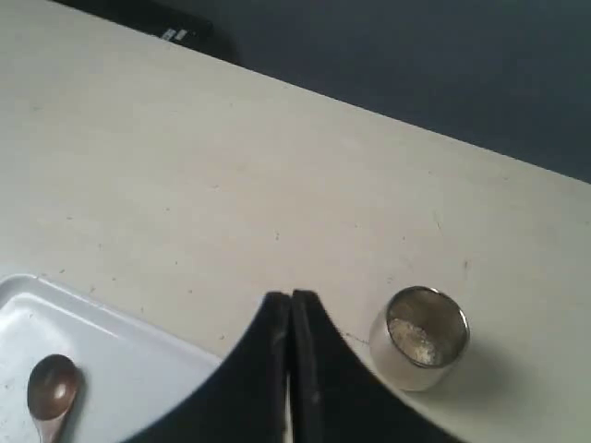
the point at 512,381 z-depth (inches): 16.5
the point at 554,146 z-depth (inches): 32.4
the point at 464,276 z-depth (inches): 18.9
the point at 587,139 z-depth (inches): 30.9
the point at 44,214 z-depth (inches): 19.6
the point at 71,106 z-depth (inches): 23.4
